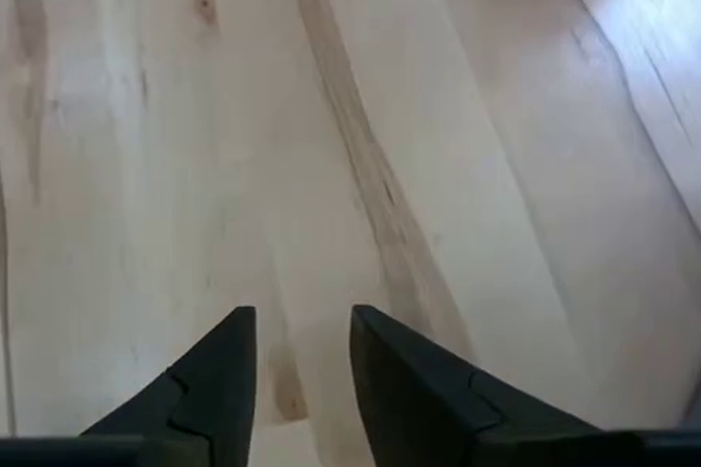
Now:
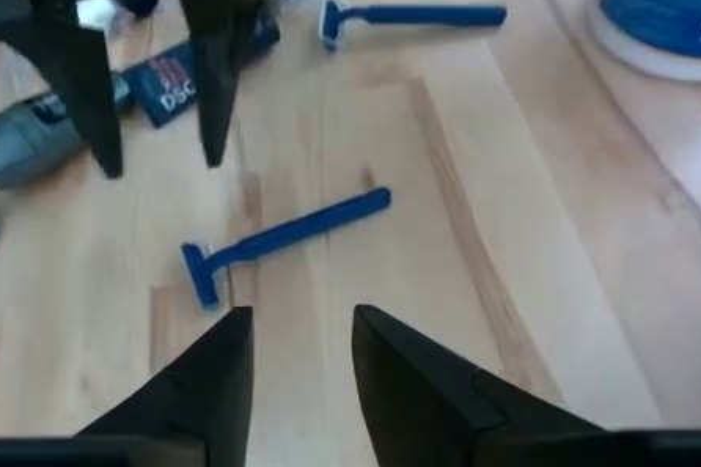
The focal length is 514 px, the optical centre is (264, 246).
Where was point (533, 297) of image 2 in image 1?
[421, 169]
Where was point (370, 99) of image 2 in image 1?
out of view
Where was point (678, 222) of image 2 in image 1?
[594, 71]
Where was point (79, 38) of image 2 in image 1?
moved
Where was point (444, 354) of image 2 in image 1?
on the gripper
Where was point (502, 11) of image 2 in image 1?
out of view
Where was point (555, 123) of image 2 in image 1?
out of view
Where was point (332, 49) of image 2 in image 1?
out of view
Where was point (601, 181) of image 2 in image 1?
[508, 16]
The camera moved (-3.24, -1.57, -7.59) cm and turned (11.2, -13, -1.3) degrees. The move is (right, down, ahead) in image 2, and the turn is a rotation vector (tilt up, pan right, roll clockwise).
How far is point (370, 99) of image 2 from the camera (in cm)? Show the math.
In image 1: out of view, so can't triangulate
Estimated depth ≈ 31.4 cm
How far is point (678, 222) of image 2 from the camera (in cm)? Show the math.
In image 1: (594, 71)
Lens distortion: small
Without the rotation = (594, 71) rotated by (-11.2, 13, 1.3) degrees = (770, 165)
Shift in x = 770 - 678 = 92 px
Pixels from centre = 770 - 264 = 506 px
Depth = (focal length × move right - pixels from centre × move ahead) / shift = (514 × (-3.24) - 506 × (-7.59)) / 92 = (-1665.36 - (-3840.54)) / 92 = 2175.18 / 92 = 23.6 cm
